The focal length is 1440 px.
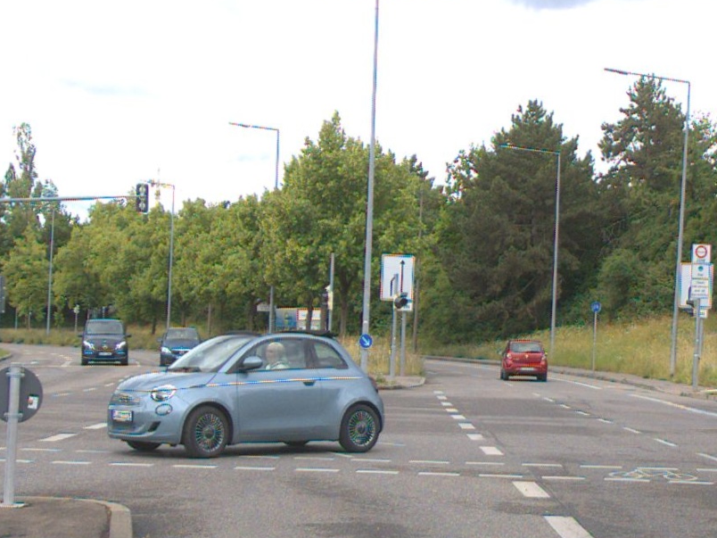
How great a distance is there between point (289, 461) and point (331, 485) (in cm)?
278

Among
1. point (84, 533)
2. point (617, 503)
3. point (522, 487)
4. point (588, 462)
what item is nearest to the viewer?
point (84, 533)

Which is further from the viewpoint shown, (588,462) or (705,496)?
(588,462)

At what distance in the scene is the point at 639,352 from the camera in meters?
63.6

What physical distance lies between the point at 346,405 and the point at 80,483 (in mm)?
5306

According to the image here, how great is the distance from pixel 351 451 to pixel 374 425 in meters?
0.48

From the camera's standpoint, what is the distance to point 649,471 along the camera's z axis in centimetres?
1651

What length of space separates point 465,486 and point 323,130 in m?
49.5

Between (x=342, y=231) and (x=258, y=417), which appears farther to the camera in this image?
(x=342, y=231)

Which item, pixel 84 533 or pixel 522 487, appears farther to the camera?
pixel 522 487

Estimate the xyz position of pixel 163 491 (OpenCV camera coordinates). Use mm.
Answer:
(-1823, 1985, 13548)

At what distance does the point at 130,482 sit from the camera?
14371 mm

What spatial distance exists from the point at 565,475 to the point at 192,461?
4473mm

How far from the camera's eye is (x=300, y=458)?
17871 mm

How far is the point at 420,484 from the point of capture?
14.7 m

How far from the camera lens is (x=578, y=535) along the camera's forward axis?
35.8 feet

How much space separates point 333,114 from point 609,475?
48980 mm

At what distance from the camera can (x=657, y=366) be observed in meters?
59.0

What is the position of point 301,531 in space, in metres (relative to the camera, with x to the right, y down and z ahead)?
(-0.43, 1.91, 10.98)

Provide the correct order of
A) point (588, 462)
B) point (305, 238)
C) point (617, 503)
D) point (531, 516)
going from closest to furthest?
point (531, 516) → point (617, 503) → point (588, 462) → point (305, 238)

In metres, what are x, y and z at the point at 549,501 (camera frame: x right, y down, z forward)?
(1.76, 2.04, 13.14)

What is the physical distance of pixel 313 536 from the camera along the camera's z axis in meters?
10.8

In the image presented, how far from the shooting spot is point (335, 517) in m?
11.8
